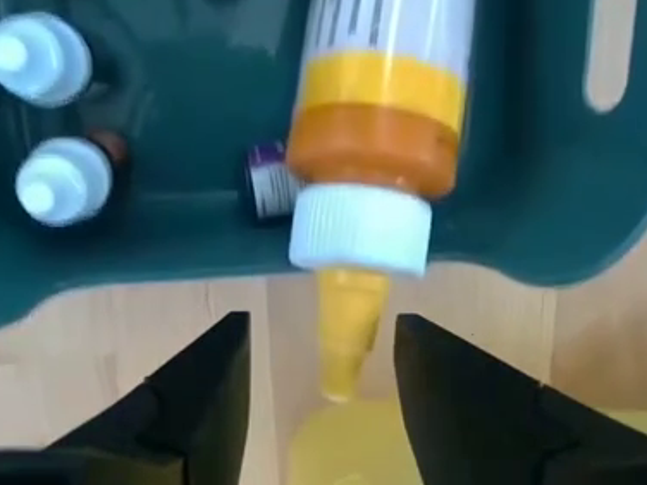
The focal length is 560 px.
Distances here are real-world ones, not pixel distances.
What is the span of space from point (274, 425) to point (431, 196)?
3.99 inches

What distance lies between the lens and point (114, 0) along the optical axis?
0.454 feet

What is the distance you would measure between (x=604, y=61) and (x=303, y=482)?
14.7 cm

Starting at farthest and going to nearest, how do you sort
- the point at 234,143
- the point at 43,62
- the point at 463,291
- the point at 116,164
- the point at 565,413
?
1. the point at 463,291
2. the point at 234,143
3. the point at 116,164
4. the point at 43,62
5. the point at 565,413

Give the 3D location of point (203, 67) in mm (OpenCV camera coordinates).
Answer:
(-32, -46, 146)

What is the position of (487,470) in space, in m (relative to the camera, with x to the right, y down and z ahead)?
(0.020, 0.028, 0.072)

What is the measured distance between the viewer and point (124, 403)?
67 millimetres

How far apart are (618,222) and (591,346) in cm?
8.9

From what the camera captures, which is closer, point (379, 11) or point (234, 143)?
point (379, 11)

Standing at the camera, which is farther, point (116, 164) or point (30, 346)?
point (30, 346)

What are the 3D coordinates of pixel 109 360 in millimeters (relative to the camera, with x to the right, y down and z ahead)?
(-64, 35, 163)

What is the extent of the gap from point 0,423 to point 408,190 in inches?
5.57

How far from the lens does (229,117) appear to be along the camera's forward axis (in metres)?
0.150

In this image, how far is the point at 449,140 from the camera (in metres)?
0.110

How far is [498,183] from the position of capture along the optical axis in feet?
0.514

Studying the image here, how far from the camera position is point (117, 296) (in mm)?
159

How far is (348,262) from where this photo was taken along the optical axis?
106mm

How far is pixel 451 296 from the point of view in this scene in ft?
0.590

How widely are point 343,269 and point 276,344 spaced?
0.073m

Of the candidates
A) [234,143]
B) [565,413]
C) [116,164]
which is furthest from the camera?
[234,143]

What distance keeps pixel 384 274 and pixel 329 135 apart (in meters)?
0.028

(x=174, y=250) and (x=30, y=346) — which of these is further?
(x=30, y=346)

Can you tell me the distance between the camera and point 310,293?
170mm
